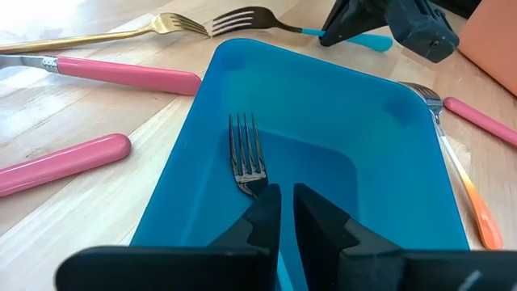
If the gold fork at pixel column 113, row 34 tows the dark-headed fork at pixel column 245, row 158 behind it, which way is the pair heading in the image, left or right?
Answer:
Left.
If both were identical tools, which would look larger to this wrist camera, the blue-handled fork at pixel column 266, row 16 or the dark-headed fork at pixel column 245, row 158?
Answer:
The dark-headed fork.
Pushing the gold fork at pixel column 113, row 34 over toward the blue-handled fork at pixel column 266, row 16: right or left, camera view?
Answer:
Right.
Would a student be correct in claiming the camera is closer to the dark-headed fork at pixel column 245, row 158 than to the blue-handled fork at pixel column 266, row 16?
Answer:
Yes.
